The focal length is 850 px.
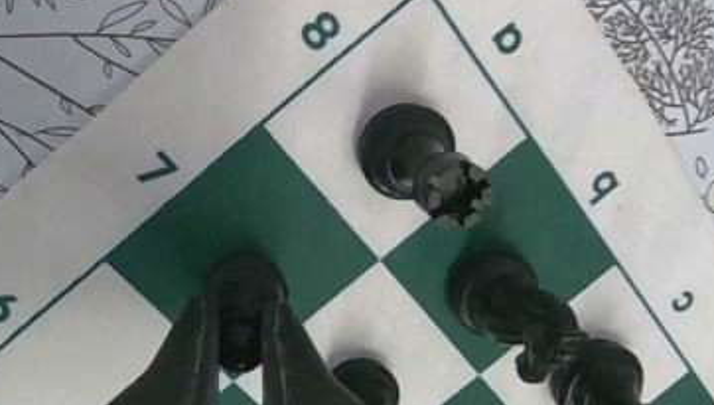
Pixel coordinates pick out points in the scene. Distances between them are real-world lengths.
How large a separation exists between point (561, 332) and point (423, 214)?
34mm

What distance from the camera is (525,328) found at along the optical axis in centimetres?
15.5

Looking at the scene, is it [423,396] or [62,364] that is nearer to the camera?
[62,364]

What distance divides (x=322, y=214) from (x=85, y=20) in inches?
2.16

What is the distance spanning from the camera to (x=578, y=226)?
177mm

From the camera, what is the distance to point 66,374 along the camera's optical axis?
0.153 metres

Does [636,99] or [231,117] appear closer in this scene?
[231,117]

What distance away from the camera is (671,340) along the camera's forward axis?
7.70 inches

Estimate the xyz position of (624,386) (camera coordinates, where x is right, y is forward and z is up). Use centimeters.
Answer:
(5.4, 18.1, -3.8)

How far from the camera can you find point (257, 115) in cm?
14.8

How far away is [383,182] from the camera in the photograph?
15.4cm

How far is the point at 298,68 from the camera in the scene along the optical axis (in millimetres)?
148

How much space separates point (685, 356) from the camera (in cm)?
19.9

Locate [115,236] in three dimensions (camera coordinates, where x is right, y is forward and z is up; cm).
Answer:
(-4.3, 14.7, -0.6)

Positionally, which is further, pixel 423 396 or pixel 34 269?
pixel 423 396

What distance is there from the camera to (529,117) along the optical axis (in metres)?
0.165

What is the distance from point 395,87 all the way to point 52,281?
71mm

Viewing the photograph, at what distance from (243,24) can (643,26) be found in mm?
77

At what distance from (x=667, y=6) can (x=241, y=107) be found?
0.083m

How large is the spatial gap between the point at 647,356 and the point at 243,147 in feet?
0.345

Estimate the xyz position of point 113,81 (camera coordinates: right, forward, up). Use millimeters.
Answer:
(-41, 139, 20)
